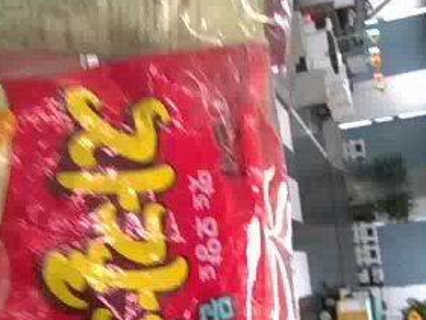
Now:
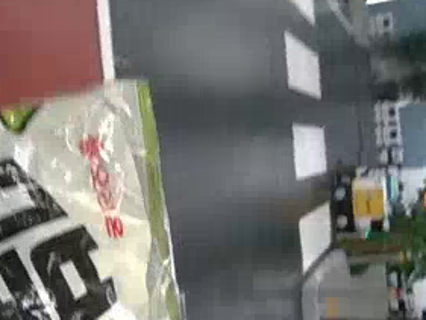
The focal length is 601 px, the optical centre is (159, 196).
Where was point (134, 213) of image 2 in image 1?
out of view
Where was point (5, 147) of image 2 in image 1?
out of view
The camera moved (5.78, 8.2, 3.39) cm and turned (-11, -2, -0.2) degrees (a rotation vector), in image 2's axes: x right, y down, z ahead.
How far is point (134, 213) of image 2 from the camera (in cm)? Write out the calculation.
In image 1: out of view, so can't triangulate
Depth by eye ≈ 23.6 cm
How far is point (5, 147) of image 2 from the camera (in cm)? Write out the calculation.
In image 1: out of view, so can't triangulate
Depth by eye ≈ 22.9 cm
